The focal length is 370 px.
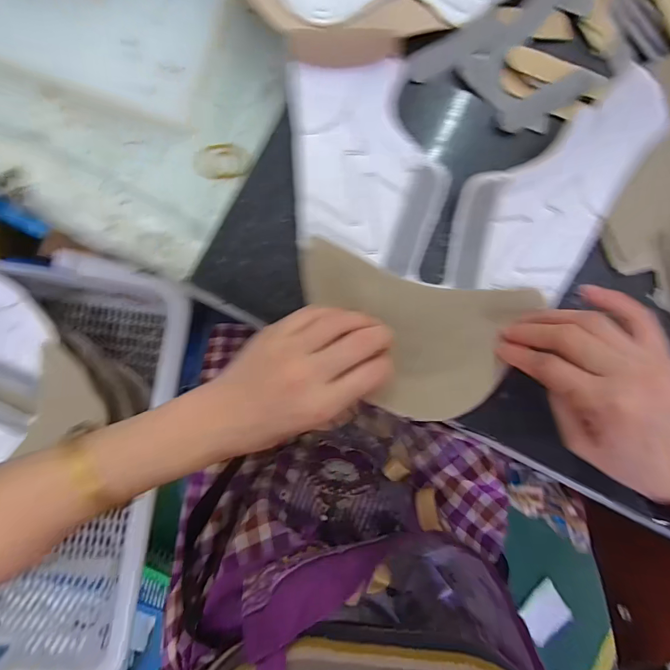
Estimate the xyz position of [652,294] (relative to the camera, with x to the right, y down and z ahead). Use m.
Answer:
(0.250, -0.033, 0.294)

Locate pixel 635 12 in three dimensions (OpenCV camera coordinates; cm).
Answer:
(23.3, -25.0, 26.7)

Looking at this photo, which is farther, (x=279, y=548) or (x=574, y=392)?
(x=279, y=548)

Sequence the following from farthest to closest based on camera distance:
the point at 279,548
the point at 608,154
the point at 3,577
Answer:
the point at 279,548
the point at 608,154
the point at 3,577

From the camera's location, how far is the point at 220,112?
265 mm

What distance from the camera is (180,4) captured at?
9.52 inches

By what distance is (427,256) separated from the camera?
0.264 meters

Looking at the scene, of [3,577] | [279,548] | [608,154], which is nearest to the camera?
[3,577]

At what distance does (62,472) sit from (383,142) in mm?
298

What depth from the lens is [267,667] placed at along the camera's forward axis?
0.705ft

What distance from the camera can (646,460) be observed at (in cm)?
21.4

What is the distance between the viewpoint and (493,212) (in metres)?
0.262

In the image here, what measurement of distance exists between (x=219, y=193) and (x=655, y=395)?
298mm

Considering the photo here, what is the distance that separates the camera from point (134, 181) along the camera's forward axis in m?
0.262

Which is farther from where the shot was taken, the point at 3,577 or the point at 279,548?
the point at 279,548

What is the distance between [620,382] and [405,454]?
25.0 cm

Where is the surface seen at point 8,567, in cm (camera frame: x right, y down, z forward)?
(-18.5, 13.0, 22.3)

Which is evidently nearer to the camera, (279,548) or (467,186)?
(467,186)

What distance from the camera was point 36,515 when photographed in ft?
0.748

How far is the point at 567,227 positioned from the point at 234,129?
10.30 inches

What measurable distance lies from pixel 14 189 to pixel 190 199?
122mm

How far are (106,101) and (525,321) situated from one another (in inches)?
13.08

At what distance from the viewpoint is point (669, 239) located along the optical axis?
0.924ft
